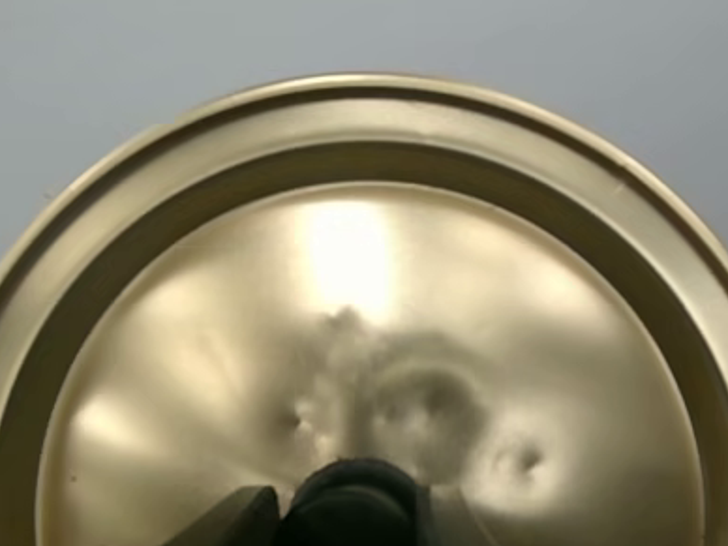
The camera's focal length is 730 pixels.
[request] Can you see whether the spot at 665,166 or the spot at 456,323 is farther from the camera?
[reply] The spot at 665,166.
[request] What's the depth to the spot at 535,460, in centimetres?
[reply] 15 cm.
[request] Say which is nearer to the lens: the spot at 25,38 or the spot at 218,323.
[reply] The spot at 218,323.
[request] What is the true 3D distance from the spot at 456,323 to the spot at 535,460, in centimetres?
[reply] 3 cm.
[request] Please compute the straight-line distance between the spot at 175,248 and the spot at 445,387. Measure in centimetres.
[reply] 7 cm.
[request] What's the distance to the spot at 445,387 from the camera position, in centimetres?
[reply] 16 cm.
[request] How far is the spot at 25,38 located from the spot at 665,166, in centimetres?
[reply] 37 cm.
